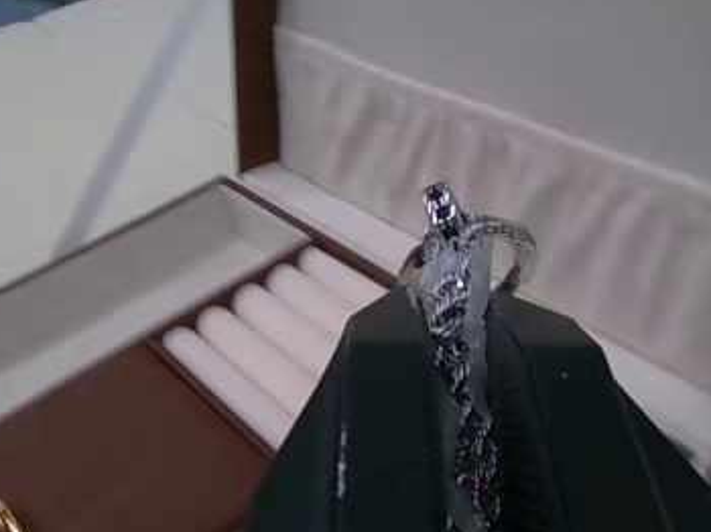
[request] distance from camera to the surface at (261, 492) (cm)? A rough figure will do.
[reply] 7 centimetres.
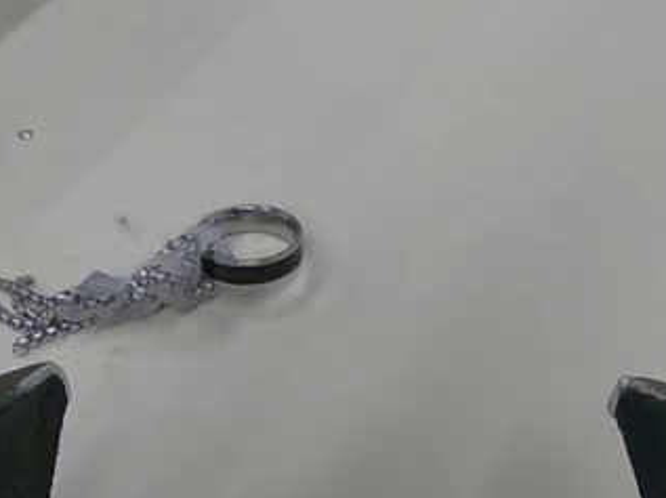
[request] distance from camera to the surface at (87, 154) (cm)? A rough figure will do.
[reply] 18 centimetres.
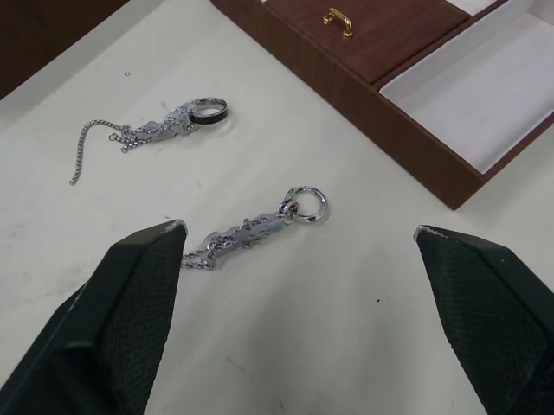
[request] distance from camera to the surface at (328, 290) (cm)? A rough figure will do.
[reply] 14 centimetres.
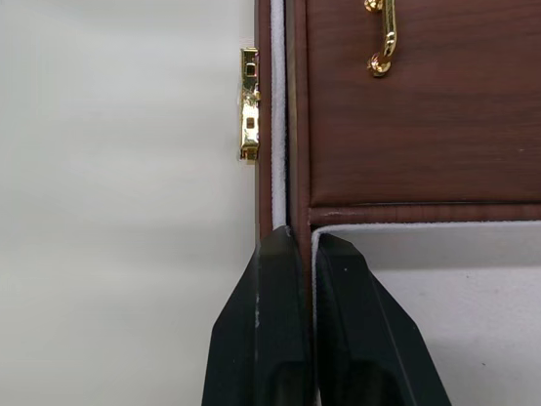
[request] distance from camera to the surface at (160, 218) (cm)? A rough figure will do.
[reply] 16 centimetres.
